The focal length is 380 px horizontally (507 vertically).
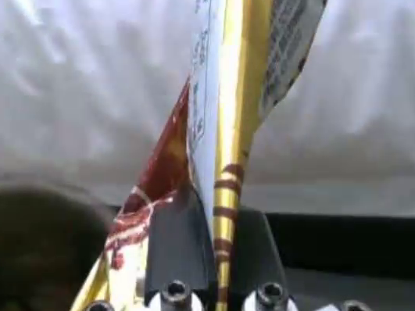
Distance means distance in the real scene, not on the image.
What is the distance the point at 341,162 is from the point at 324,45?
0.10 m

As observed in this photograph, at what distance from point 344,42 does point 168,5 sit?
17.3cm

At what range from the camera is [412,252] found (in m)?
0.51

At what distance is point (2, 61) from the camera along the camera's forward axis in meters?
0.48

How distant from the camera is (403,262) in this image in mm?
525

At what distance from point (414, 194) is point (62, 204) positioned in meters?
0.35

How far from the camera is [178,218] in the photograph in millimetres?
124

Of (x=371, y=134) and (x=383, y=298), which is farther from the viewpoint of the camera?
(x=383, y=298)

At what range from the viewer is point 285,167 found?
0.42m

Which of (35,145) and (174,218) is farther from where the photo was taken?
(35,145)

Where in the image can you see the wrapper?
(237, 77)

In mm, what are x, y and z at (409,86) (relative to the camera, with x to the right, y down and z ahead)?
(184, -46, 373)

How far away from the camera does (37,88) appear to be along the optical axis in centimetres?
47.0

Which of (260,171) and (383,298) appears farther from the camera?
(383,298)

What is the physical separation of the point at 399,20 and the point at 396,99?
2.09 inches

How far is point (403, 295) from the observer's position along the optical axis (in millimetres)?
548

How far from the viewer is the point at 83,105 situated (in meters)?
0.46

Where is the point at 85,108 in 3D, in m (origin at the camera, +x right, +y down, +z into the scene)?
(-0.148, -0.043, 0.456)
